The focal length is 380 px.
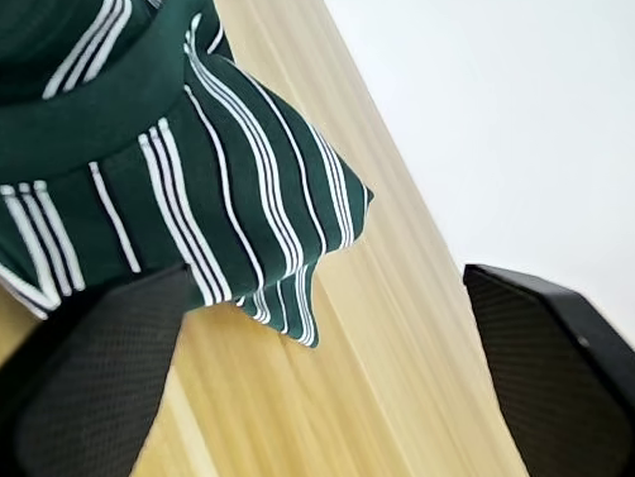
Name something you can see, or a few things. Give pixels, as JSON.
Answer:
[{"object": "T-shirt", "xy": [199, 173]}]

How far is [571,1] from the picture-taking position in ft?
1.87

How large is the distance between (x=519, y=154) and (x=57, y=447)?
2.293ft

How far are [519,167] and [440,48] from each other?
225 millimetres

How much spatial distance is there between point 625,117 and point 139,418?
2.399 ft

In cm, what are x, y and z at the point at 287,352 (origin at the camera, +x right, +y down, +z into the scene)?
(-1.9, 7.0, 23.5)

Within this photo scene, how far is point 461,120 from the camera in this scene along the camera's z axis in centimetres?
64.2

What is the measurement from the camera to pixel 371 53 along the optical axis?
653mm

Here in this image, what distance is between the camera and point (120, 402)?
0.218 ft

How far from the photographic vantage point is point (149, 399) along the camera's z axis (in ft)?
0.25

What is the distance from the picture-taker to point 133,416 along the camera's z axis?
2.78 inches

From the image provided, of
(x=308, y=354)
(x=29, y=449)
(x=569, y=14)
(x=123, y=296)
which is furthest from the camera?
(x=569, y=14)

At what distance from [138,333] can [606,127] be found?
2.353 ft

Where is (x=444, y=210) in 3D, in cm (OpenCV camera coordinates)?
(21.7, -4.8, 67.9)

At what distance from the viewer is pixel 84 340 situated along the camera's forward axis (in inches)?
2.24

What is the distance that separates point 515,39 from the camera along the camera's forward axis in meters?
0.60

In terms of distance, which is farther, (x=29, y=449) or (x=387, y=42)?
(x=387, y=42)

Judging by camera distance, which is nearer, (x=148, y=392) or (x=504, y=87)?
(x=148, y=392)
